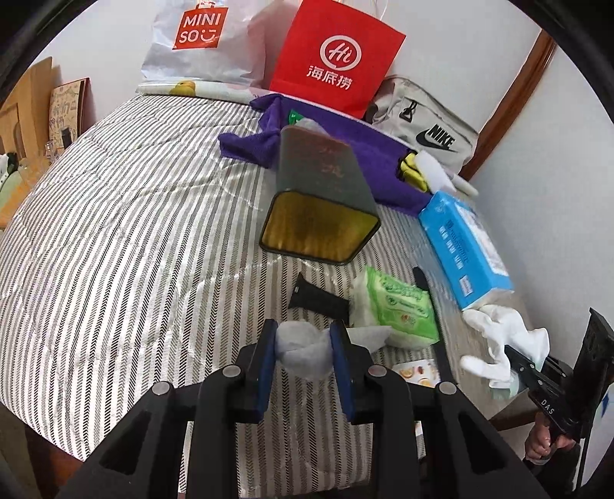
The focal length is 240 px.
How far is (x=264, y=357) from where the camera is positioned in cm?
9.1

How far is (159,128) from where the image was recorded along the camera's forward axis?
0.786ft

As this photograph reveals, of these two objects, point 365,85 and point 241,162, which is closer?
point 241,162

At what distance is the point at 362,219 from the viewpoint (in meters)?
0.161

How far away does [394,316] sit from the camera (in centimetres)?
16.1

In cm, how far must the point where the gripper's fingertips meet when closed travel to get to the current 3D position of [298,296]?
4.5

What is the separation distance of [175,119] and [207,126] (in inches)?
2.34

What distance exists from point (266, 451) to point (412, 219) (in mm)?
328

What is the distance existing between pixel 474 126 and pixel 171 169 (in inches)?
35.69

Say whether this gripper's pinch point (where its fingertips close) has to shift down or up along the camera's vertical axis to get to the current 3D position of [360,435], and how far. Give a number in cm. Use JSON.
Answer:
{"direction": "down", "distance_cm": 8.0}

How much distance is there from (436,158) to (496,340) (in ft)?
1.603

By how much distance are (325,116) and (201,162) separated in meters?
0.268

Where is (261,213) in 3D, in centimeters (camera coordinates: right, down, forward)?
(-3.8, -4.9, 20.9)

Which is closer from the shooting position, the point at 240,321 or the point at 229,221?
the point at 240,321

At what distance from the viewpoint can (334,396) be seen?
140mm

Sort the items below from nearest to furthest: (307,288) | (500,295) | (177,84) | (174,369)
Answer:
(174,369), (307,288), (500,295), (177,84)

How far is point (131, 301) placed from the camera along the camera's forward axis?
12.5 cm

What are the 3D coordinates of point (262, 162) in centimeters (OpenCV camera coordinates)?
(-4.6, -11.8, 24.7)

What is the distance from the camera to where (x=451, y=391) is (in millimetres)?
61

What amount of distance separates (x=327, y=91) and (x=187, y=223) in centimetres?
43.9

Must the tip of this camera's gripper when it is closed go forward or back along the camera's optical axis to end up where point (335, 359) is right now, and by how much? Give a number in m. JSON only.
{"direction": "back", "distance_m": 0.031}

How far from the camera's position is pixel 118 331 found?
4.38 inches

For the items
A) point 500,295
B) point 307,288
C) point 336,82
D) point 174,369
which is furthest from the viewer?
point 336,82

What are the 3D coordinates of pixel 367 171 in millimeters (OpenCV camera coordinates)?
(76, -114, 258)

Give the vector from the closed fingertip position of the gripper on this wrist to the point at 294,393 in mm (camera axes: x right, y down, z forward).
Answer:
(-5, 45, 3)

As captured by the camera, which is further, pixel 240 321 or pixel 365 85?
pixel 365 85

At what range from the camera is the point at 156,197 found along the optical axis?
0.582 feet
